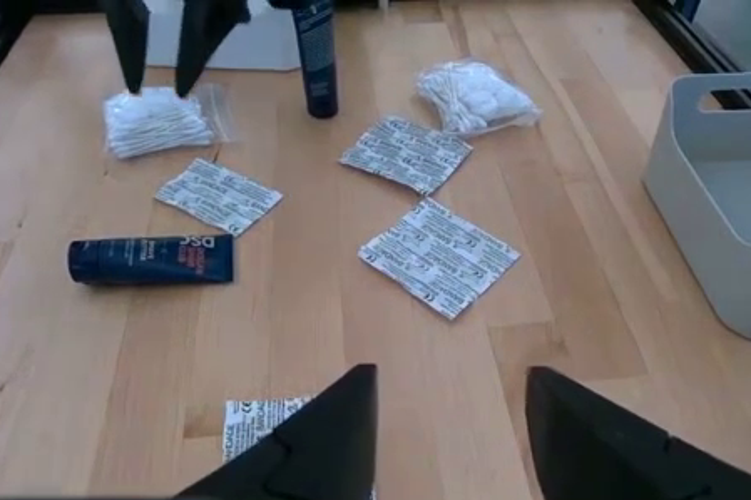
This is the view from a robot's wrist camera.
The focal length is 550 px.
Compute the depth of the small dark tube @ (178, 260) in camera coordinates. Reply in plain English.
The estimated depth of the small dark tube @ (178, 260) from the camera is 371 mm.

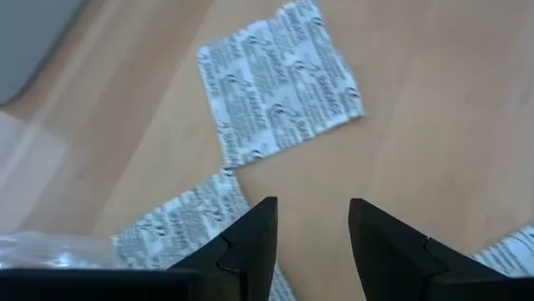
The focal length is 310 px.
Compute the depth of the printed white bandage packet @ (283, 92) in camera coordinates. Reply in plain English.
The estimated depth of the printed white bandage packet @ (283, 92) from the camera is 182 mm.

